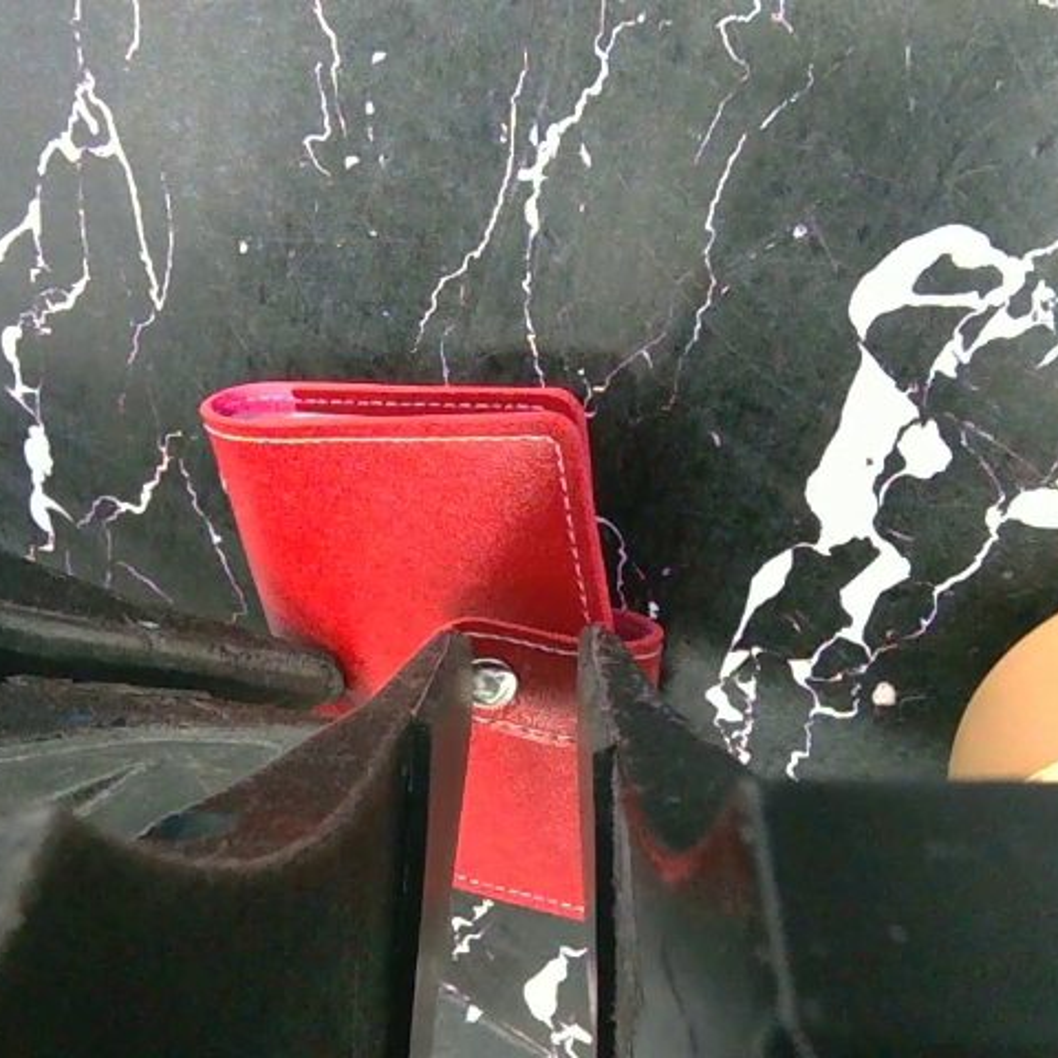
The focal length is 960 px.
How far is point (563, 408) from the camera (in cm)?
15.6
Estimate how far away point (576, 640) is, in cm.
15.7
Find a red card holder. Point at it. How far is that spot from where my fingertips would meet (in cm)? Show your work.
Where the fingertips would meet: pixel (517, 652), depth ≈ 14.9 cm
Red card holder: pixel (406, 486), depth ≈ 15.4 cm
Ahead = object depth - fingertip depth = 15.4 - 14.9 = 0.5 cm
Right of the fingertips ≈ -1.8 cm
Down from the fingertips ≈ -2.6 cm
Total distance = sqrt(ahead^2 + right^2 + down^2) = sqrt(0.5^2 + (-1.8)^2 + (-2.6)^2) = 3.2 cm
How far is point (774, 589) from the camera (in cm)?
15.7
